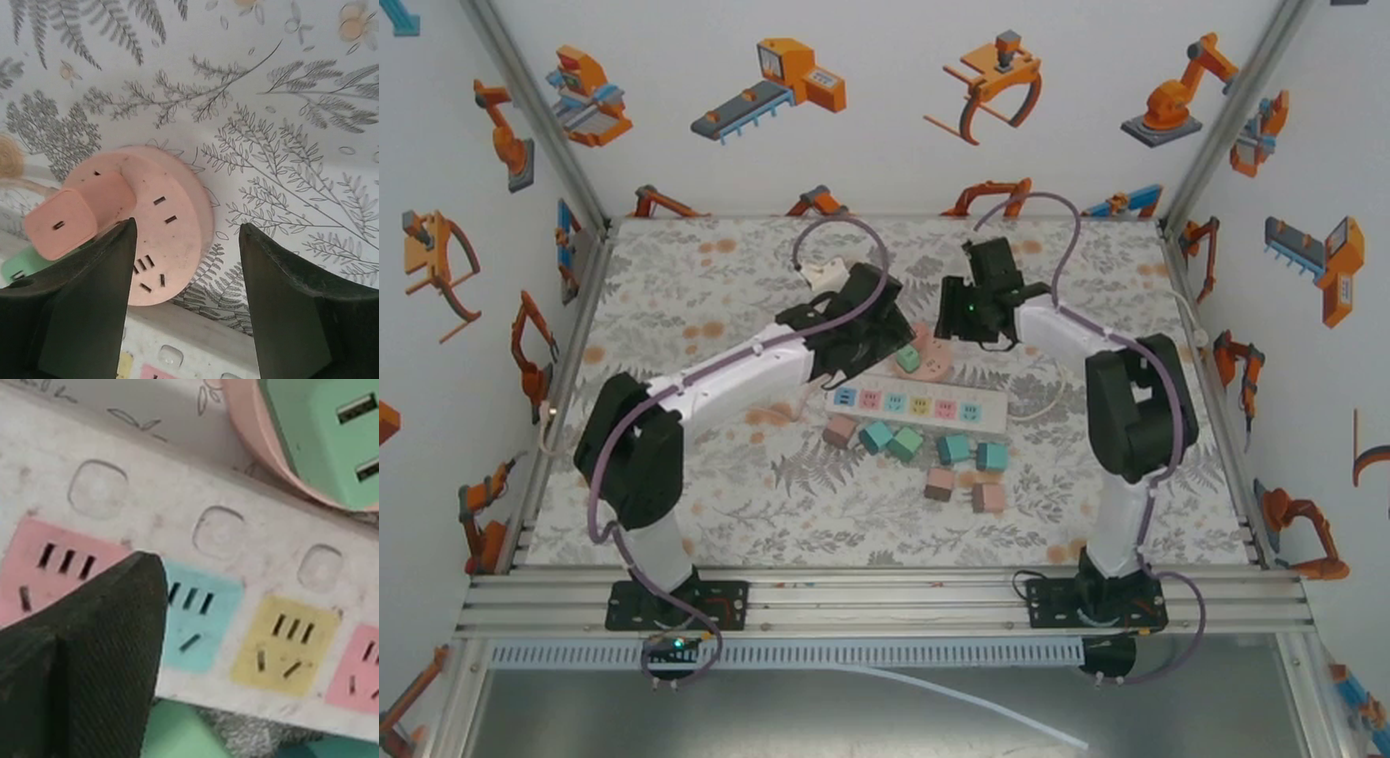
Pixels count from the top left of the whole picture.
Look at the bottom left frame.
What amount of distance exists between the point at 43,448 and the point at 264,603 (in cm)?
9.1

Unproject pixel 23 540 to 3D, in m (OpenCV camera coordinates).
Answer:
(-0.047, -0.009, 0.224)

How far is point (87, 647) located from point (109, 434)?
4.74 inches

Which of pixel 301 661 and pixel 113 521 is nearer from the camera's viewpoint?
pixel 113 521

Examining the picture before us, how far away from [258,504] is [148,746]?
0.094 m

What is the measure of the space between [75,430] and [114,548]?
0.038 metres

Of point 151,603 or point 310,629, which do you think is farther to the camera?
point 310,629

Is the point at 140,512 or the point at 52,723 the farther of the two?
the point at 140,512

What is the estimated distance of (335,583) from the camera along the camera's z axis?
0.858 ft

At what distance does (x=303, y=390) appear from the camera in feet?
0.629

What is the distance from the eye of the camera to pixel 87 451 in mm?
220

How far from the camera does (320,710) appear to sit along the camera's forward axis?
0.279 metres

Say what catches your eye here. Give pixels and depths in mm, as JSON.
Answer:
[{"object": "white strip", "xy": [110, 497], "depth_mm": 227}, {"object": "green plug", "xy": [342, 422], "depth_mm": 193}]

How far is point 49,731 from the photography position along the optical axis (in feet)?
0.328

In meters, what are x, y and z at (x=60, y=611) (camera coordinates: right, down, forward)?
(-0.019, 0.006, 0.117)

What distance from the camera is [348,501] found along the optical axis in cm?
20.4

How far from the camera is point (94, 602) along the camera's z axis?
0.119 metres

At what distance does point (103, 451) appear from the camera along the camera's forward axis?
8.70 inches
